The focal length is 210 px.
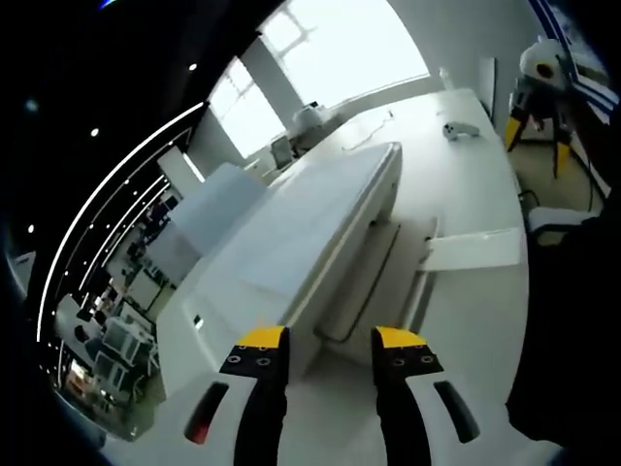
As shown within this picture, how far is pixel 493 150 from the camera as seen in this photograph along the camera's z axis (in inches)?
15.12

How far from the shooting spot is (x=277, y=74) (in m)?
2.290

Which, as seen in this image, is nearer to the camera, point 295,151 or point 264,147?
point 295,151

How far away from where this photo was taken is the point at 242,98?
9.538 ft

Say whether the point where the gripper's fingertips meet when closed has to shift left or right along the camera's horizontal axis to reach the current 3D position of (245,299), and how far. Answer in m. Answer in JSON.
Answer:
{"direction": "left", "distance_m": 0.084}

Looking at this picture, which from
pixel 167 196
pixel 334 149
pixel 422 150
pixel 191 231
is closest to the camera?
pixel 191 231

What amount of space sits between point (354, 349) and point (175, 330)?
68.9 centimetres

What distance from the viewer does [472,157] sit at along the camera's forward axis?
1.360ft

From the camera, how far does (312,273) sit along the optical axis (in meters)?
0.180

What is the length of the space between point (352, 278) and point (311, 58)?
2.857 meters

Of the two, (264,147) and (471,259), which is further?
(264,147)

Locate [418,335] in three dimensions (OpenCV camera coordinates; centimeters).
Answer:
(11.7, 12.8, 21.8)

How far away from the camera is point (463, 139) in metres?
0.503

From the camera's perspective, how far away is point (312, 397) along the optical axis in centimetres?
21.3

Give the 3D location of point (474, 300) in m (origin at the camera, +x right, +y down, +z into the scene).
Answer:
(0.193, 0.086, 0.204)

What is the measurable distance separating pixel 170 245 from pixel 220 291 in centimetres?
100.6

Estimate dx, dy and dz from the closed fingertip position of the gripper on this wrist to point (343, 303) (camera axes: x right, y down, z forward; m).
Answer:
(0.029, 0.053, 0.171)

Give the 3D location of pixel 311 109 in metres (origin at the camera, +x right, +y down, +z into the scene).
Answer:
(-0.168, -1.477, 2.105)

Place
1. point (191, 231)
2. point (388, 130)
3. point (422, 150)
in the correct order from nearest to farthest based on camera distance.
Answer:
point (191, 231)
point (422, 150)
point (388, 130)

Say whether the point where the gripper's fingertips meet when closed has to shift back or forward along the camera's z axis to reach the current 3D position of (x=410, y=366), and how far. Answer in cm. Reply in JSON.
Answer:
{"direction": "back", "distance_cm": 6.0}

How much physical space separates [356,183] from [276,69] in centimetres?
315.8

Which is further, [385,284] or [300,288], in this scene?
[385,284]

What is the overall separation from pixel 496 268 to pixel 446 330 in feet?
0.378

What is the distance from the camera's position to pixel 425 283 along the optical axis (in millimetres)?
268

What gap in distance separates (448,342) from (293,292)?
192 millimetres

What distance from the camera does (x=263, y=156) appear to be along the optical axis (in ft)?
12.495

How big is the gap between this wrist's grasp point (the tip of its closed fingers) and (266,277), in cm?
10.5
